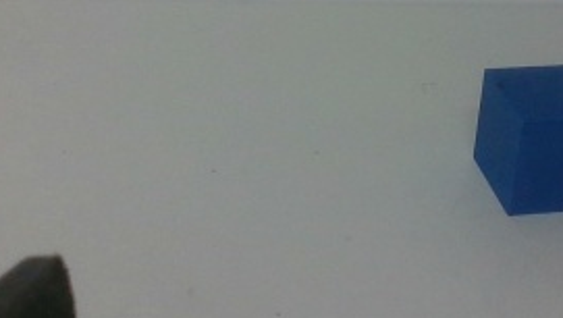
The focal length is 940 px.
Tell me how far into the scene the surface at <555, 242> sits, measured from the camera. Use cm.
42.8
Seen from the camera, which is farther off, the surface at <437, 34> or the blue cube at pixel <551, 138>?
surface at <437, 34>
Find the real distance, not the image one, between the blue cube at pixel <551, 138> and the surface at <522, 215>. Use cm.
4.6
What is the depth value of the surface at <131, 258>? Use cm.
42.0
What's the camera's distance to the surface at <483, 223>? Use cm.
44.1
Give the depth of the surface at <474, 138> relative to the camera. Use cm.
50.7
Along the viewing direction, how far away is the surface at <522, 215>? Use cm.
44.4
